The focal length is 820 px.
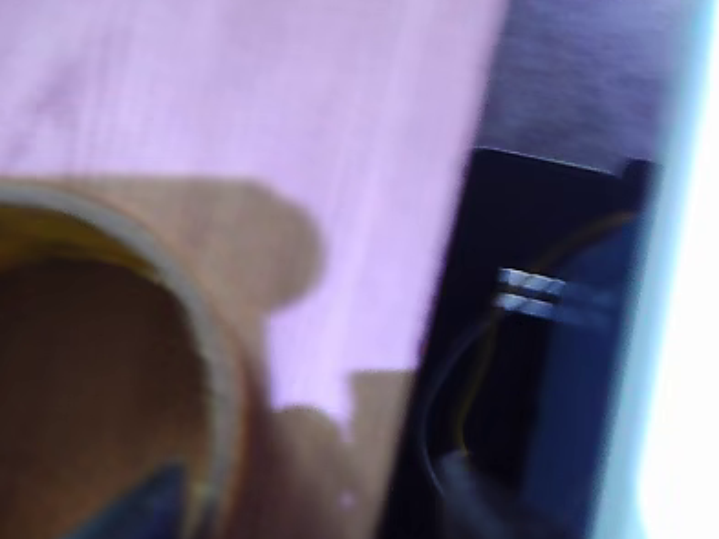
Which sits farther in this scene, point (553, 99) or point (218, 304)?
point (553, 99)

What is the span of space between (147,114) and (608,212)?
2.339 feet

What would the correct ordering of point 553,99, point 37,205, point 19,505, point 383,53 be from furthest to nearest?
point 553,99 > point 383,53 > point 19,505 > point 37,205

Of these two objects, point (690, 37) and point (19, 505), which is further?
point (690, 37)

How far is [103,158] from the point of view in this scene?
198 mm

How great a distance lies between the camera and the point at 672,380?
0.653 ft

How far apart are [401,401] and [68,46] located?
4.67 inches

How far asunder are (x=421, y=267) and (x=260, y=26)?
72 millimetres

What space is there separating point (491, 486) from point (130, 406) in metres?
0.10

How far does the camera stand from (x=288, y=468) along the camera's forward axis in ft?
0.62

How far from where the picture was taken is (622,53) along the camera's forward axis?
115.0 cm

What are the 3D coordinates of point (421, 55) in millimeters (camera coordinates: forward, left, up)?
(208, -15, 52)

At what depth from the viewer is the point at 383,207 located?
201 mm

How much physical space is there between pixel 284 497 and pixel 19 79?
120 mm

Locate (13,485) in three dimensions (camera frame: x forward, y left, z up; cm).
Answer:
(18.3, 7.9, -5.0)

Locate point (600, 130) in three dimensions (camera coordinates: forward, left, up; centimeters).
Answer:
(112.7, -31.3, 18.1)

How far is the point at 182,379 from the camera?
0.19 m

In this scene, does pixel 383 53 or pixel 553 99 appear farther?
pixel 553 99

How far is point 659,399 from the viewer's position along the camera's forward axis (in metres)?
0.20

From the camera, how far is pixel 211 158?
200 millimetres

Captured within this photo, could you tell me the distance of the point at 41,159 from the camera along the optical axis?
0.646 feet

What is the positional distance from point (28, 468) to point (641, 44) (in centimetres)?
112.2

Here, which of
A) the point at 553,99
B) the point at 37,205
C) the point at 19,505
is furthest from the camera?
the point at 553,99
